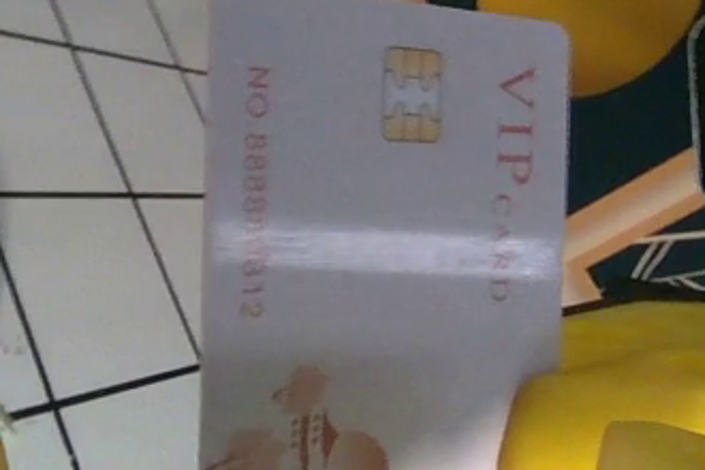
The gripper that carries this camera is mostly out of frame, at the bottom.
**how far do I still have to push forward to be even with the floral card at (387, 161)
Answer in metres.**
About 0.021 meters.

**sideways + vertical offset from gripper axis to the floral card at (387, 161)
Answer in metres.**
Shift 0.011 meters to the right and 0.027 meters up.

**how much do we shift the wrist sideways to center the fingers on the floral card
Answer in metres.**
For the floral card: 0.011 meters to the right.

